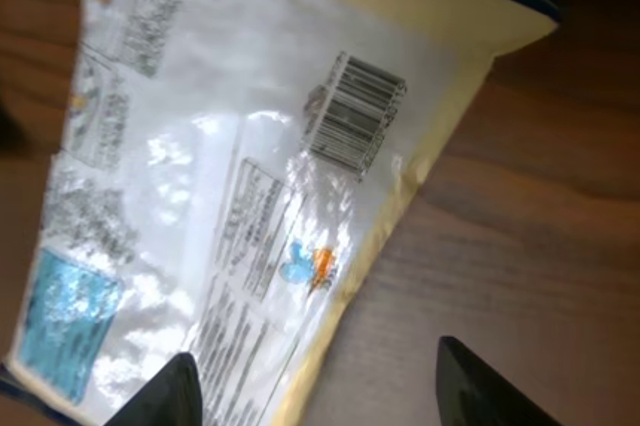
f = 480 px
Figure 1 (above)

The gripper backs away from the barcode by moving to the left.
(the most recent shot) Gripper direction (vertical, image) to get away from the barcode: down.
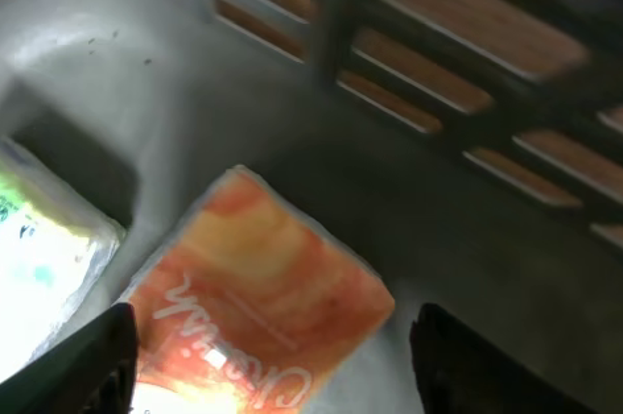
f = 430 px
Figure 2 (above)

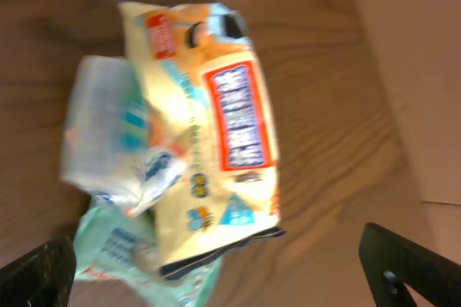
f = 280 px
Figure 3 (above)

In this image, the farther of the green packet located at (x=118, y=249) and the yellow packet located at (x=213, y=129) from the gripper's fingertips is the yellow packet.
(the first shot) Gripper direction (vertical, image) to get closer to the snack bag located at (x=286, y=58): up.
